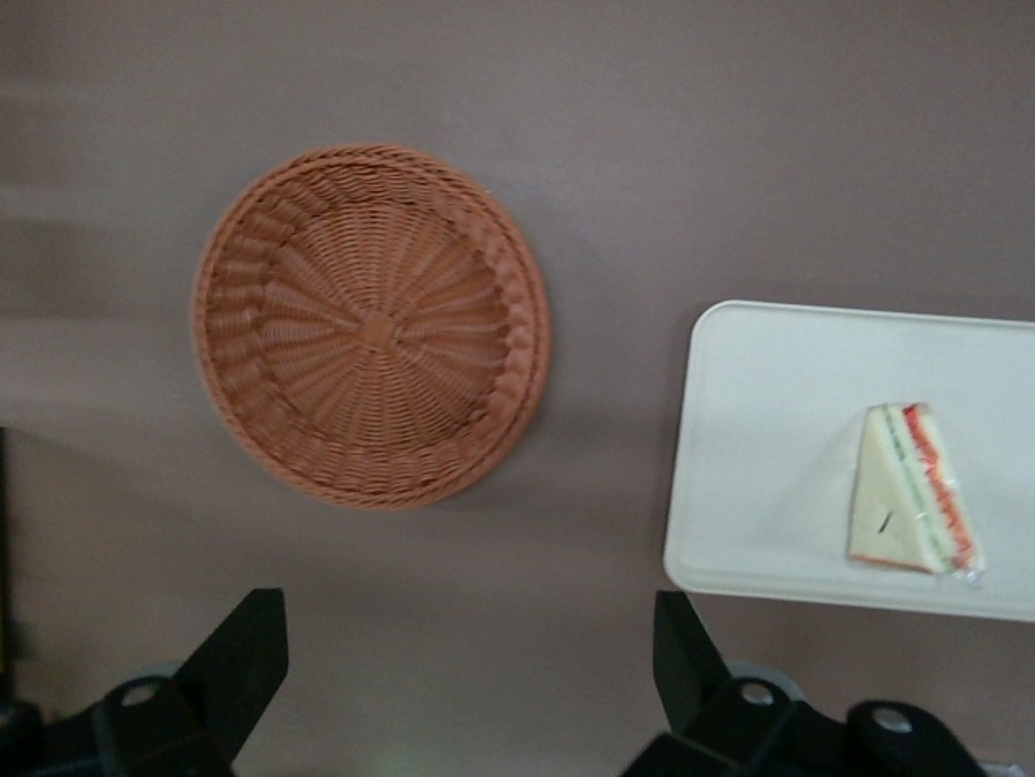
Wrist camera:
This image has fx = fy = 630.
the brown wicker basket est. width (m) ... 0.29
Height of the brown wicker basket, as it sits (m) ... 0.06
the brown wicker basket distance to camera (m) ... 0.54
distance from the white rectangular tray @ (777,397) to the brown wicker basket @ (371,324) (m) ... 0.36
